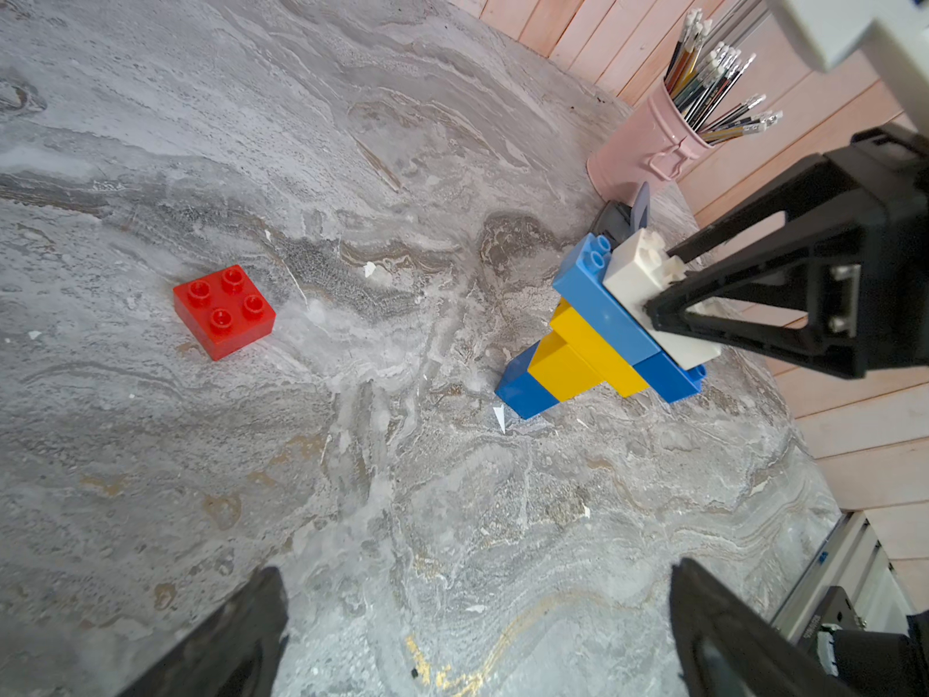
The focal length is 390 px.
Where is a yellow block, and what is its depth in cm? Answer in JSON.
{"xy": [571, 327], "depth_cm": 20.9}
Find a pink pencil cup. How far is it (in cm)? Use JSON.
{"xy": [652, 143], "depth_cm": 43.1}
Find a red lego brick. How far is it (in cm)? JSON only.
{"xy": [223, 308], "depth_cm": 18.1}
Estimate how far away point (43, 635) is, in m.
0.133
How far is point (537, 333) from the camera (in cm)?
32.8
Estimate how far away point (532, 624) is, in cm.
22.9
